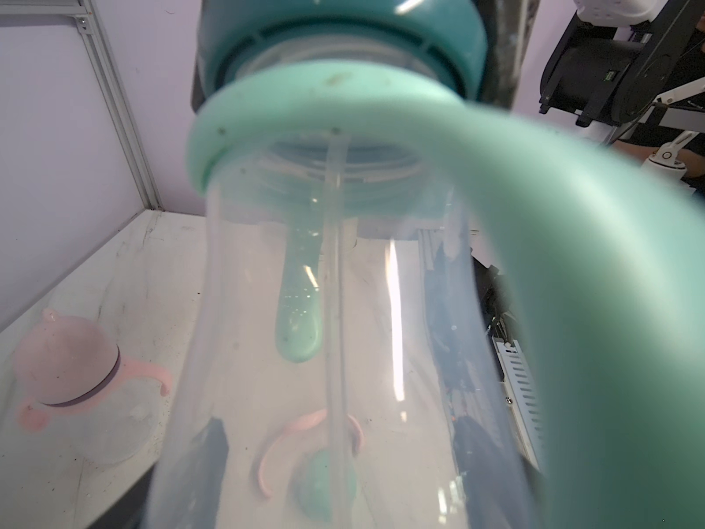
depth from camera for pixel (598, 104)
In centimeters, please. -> 29.6 centimeters
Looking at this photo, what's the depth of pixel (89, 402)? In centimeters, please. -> 27.5 centimeters
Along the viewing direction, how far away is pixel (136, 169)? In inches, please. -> 28.3 inches
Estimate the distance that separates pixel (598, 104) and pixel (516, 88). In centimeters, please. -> 34.0 centimeters
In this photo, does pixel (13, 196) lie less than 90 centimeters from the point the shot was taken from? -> yes
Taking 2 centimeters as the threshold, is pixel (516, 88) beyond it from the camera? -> yes
